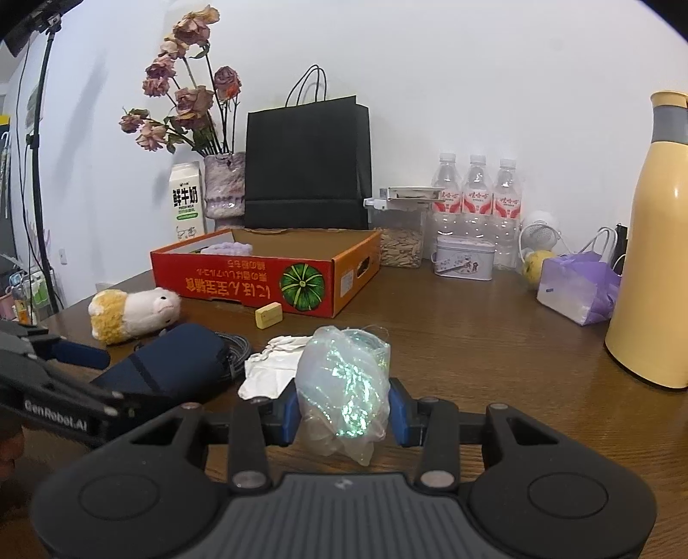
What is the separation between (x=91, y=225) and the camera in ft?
3.27

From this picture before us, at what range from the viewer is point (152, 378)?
0.20 meters

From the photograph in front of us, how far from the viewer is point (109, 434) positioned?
0.12 meters

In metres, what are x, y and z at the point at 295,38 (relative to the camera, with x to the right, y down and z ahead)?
(-0.120, -0.650, 0.553)

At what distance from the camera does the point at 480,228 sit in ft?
1.86

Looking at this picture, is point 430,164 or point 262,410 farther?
point 430,164

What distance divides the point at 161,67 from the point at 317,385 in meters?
0.69

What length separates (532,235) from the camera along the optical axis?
52.0 cm

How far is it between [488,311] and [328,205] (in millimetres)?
348

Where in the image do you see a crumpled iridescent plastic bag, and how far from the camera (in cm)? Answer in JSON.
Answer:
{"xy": [344, 387], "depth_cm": 12.5}

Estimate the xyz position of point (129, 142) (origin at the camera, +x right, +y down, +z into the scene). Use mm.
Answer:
(-743, -576, 799)

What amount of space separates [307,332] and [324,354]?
213 mm

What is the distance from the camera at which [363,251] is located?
0.45 metres

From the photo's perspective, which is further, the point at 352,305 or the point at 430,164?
the point at 430,164

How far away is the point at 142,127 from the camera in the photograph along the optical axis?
1.661ft

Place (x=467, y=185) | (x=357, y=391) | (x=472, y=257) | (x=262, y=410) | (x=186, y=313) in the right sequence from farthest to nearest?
(x=467, y=185), (x=472, y=257), (x=186, y=313), (x=357, y=391), (x=262, y=410)

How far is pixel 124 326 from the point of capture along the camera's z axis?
30.0 cm

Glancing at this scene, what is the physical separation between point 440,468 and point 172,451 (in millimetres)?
60
